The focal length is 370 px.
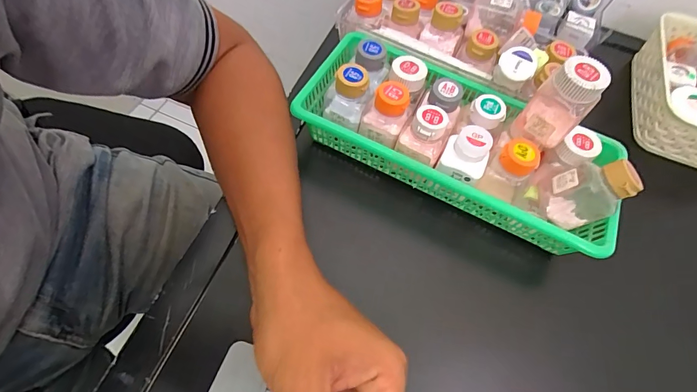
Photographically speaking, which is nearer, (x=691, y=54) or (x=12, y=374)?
(x=12, y=374)

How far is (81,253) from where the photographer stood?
0.412 metres

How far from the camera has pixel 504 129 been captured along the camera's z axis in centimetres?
37.9

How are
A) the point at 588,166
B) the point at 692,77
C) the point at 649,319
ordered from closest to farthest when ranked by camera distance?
1. the point at 588,166
2. the point at 692,77
3. the point at 649,319

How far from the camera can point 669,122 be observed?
15.73 inches

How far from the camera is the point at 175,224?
468mm

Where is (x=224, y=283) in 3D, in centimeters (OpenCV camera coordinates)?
(-25.8, 18.1, 77.5)

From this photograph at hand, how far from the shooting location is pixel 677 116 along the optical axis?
38.9cm

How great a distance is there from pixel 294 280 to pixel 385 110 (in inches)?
7.11

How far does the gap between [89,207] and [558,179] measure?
0.497 metres

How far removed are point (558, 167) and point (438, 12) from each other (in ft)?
0.647

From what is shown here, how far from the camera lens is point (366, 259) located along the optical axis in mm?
500

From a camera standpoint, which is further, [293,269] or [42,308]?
[42,308]

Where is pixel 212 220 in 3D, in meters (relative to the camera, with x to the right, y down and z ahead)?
(-0.123, 0.022, 0.339)

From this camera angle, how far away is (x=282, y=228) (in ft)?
0.846

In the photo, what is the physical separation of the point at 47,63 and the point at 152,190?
0.245 metres

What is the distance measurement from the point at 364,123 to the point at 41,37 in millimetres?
245

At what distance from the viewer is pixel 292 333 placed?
206mm

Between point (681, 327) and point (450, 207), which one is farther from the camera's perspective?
point (681, 327)

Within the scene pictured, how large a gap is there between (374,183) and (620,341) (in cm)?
39.1

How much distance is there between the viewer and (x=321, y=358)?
0.660ft

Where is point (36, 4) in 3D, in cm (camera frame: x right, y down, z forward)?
(-17.6, -10.8, 21.0)

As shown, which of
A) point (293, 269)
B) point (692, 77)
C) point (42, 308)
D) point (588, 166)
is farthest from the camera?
point (692, 77)
